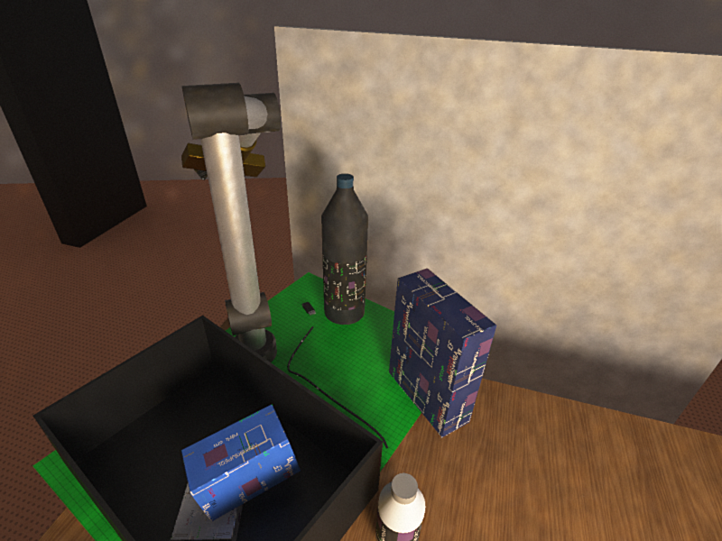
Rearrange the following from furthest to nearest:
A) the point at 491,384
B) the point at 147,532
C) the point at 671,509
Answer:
the point at 491,384 > the point at 671,509 > the point at 147,532

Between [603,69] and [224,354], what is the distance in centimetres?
83.7

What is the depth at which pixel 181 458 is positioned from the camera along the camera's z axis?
64.0cm

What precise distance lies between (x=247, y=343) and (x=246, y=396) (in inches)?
3.59

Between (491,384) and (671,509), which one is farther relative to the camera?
(491,384)

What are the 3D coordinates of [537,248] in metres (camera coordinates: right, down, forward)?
(0.407, -0.051, 0.983)

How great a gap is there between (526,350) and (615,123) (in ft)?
1.985

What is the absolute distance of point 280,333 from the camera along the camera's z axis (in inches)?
34.23

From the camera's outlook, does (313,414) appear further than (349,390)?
No

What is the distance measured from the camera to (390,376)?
784mm

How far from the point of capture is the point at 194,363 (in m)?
0.750

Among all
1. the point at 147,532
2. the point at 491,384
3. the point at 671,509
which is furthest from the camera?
the point at 491,384

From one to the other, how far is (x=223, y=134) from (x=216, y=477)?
41.9cm

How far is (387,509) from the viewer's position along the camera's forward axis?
0.496 meters

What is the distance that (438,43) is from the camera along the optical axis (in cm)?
81.4

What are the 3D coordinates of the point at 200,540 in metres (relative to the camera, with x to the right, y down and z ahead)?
(-0.198, 0.334, 0.527)

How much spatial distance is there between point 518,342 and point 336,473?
701 mm

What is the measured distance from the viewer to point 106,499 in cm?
58.9

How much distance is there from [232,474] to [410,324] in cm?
32.4

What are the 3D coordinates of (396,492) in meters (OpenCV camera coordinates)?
(0.040, 0.252, 0.482)

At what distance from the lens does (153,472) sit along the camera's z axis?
621 millimetres

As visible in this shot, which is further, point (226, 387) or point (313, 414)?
point (226, 387)

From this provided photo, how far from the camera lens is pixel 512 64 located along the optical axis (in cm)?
79.7
